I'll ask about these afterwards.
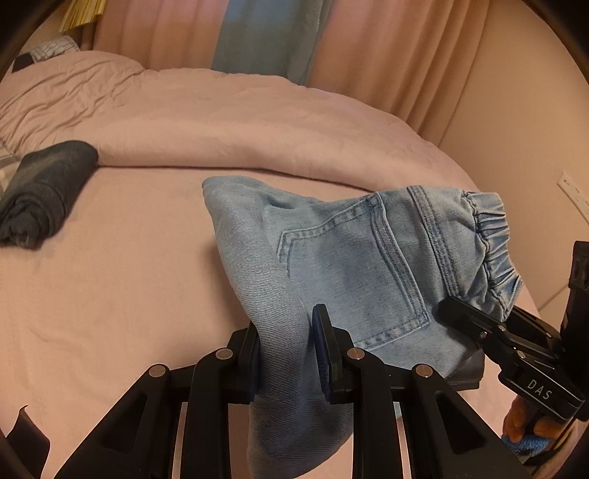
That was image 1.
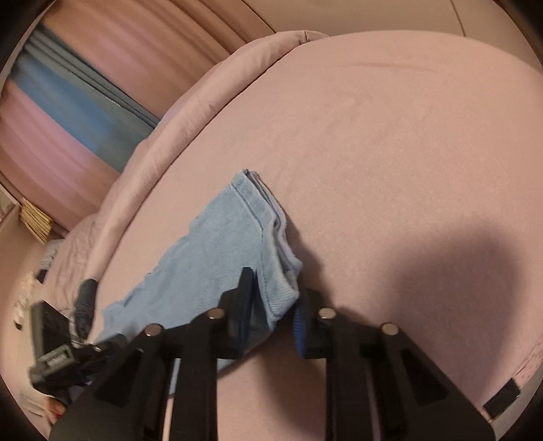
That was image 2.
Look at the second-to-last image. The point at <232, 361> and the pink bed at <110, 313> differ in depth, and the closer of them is the point at <232, 361>.
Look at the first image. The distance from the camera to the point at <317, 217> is sixteen centimetres.
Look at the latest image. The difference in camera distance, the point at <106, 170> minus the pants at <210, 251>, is ninety centimetres.
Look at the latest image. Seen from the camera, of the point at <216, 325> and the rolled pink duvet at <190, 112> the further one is the rolled pink duvet at <190, 112>.
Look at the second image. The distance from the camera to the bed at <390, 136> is fourteen centimetres.
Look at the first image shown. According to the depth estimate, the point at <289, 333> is ten centimetres from the camera.
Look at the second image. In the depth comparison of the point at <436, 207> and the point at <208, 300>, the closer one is the point at <436, 207>.
